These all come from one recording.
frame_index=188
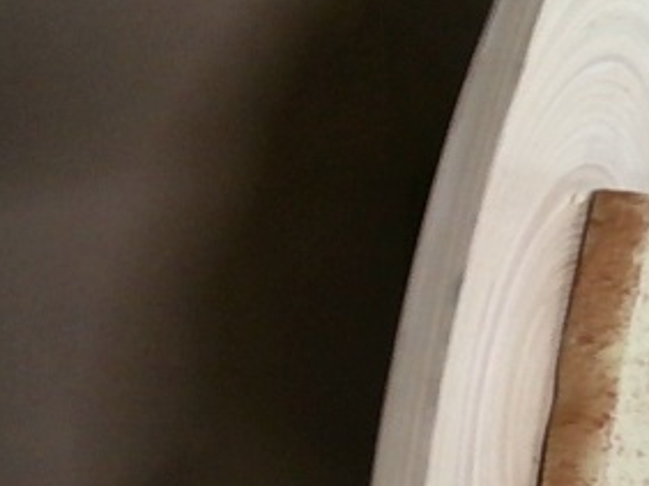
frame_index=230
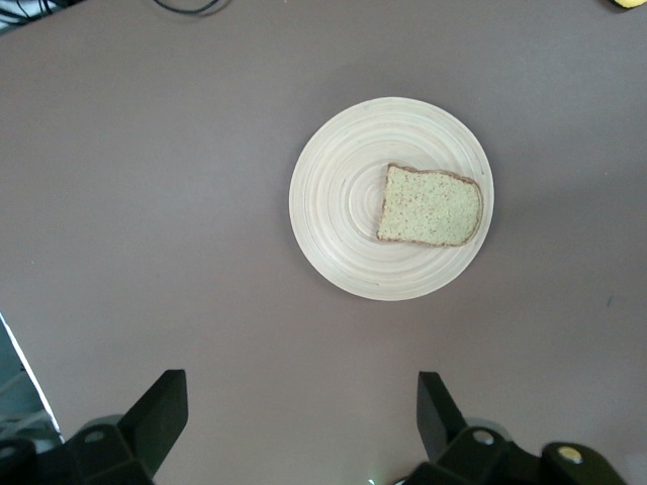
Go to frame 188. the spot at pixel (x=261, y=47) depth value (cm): 19
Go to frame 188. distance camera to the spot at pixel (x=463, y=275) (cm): 12
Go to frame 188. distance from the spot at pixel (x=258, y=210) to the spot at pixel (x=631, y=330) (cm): 10
